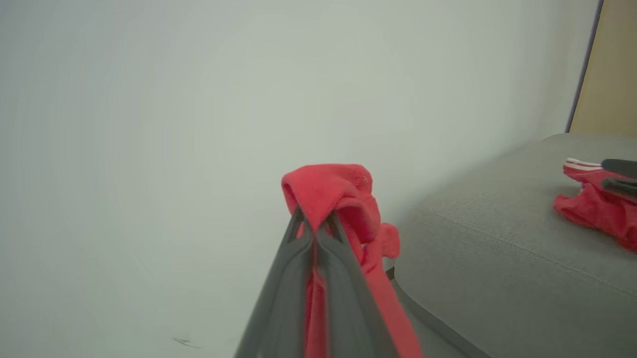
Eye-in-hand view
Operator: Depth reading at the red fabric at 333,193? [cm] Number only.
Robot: 9.7
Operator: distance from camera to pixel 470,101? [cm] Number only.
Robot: 66.1
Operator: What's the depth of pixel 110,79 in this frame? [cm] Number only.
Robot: 26.3
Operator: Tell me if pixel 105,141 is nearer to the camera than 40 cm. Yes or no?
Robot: yes
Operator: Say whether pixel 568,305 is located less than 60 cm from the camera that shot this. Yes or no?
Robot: yes
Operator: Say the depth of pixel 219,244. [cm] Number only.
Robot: 39.3
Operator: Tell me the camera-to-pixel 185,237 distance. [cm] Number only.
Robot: 36.1
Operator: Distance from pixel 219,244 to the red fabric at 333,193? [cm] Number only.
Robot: 35.8
